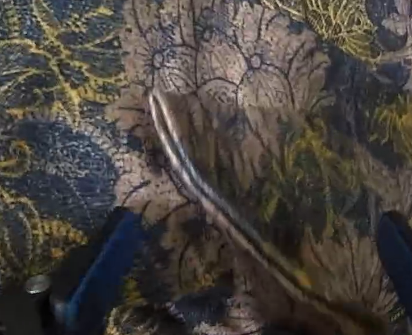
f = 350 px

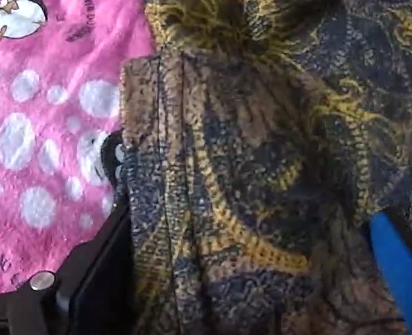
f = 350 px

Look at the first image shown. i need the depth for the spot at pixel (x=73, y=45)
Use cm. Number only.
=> 11.1
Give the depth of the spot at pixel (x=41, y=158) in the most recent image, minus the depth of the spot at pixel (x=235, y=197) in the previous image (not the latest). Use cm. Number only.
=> -2.5
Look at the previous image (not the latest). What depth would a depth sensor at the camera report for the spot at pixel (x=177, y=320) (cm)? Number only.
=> 12.6
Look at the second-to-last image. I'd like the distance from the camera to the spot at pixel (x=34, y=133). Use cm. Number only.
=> 10.5
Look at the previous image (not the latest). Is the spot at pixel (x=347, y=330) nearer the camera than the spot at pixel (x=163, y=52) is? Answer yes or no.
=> Yes
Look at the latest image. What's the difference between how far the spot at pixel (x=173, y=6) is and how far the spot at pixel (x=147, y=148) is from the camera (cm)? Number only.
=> 2.3
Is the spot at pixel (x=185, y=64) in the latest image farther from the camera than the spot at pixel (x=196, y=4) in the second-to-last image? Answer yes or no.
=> No
